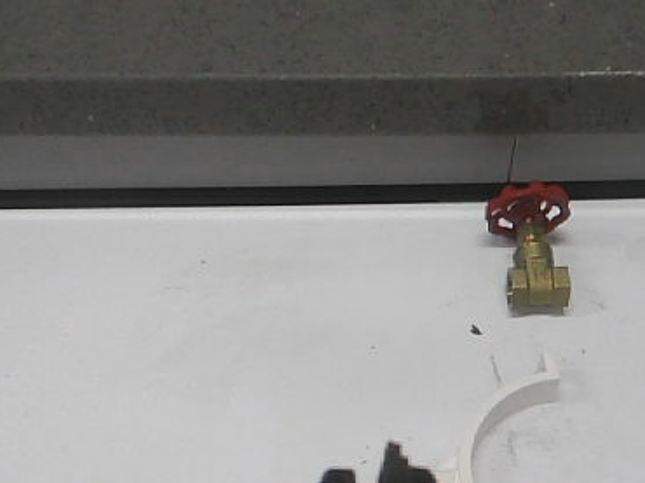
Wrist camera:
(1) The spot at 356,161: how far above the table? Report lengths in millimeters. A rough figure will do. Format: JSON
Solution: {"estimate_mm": 28}
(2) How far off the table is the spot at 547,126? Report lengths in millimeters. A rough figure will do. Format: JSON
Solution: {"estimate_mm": 57}
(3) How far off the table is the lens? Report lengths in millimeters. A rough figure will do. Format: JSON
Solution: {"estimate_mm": 364}
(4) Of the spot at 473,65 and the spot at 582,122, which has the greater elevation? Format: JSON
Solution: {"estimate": "spot at 473,65"}
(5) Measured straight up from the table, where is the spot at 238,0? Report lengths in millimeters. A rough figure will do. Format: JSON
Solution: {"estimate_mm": 94}
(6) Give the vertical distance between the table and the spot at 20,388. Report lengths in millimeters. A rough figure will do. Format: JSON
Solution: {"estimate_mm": 0}
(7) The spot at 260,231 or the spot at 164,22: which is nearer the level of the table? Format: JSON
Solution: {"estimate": "spot at 260,231"}
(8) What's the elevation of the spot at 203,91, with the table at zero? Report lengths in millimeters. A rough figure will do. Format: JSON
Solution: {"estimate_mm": 84}
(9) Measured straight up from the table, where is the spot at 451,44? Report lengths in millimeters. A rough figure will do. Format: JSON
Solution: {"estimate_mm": 94}
